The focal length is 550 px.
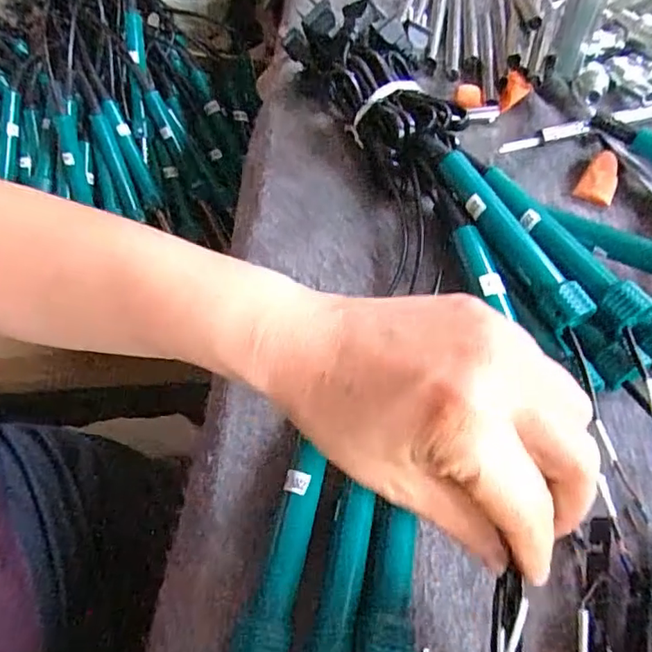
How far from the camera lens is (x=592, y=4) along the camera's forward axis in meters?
0.36

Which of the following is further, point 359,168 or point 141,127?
point 141,127

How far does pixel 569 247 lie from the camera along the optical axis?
301 mm

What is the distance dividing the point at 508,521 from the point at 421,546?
0.09 metres

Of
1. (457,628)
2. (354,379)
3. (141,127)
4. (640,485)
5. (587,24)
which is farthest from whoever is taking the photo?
(141,127)

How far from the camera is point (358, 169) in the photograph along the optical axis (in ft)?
1.25

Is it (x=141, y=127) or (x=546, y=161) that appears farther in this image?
(x=141, y=127)

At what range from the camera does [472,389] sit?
0.18 meters

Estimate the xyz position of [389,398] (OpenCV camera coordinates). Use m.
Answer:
(0.021, 0.024, 0.185)

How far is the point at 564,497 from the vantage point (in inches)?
7.71

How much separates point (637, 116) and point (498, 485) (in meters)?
0.33

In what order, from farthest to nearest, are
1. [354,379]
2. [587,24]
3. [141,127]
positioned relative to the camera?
[141,127] > [587,24] > [354,379]

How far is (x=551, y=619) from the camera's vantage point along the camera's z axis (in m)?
0.25

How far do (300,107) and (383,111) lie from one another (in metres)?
0.11

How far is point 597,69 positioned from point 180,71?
448 mm

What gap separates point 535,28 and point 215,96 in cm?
35.4

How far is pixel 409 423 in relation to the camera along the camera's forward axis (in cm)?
18.1

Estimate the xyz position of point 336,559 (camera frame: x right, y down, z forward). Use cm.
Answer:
(0.5, 10.5, 24.8)

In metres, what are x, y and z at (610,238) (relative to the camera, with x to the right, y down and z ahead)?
(0.165, -0.050, 0.319)

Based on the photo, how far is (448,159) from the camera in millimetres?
322

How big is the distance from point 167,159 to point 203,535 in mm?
441

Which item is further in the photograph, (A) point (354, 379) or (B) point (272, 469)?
(B) point (272, 469)

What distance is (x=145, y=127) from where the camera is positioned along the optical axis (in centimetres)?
58.3
